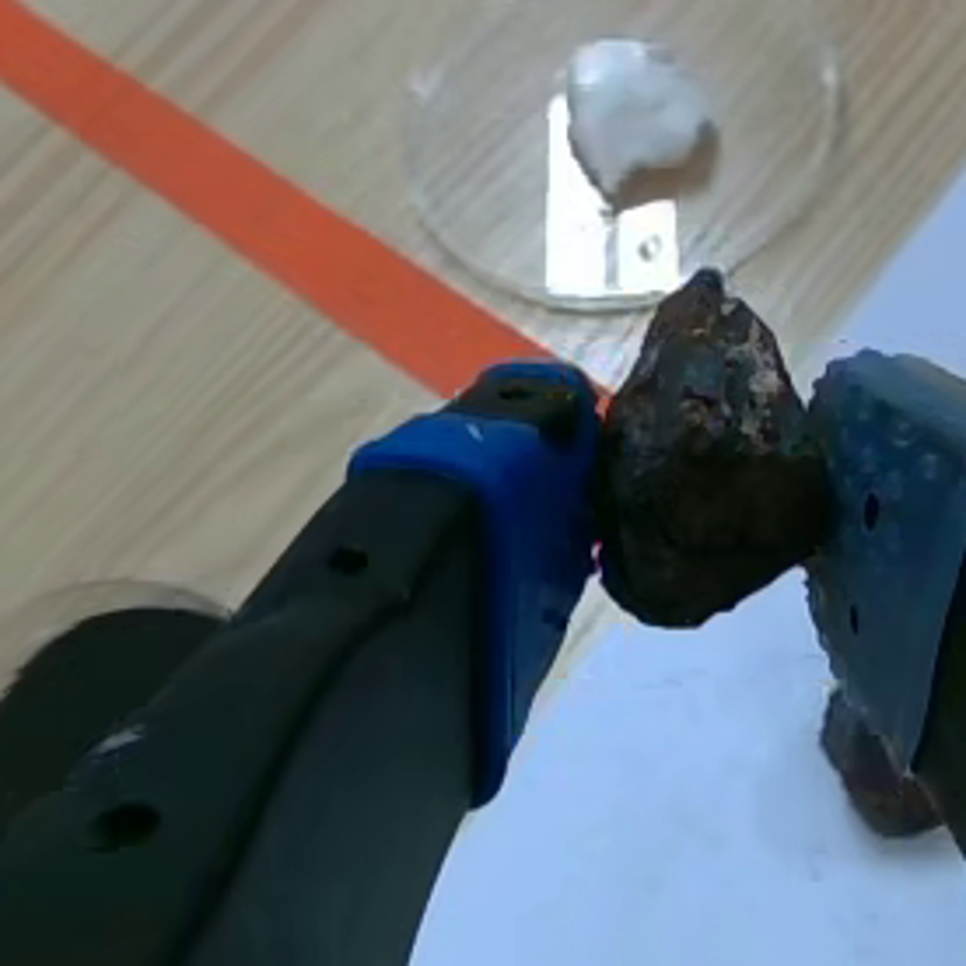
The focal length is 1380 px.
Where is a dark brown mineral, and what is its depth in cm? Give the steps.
Pixel: (712, 467)
Endpoints: (600, 448), (817, 448)
Size in pixels = 817 - 600 = 217 px
Real size ~ 1.9 cm
Distance = focal length * real size / size in pixels = 1380 * 1.9 / 217 = 12.1 cm
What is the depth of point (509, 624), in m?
0.11
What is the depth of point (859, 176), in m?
0.27
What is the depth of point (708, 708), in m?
0.23
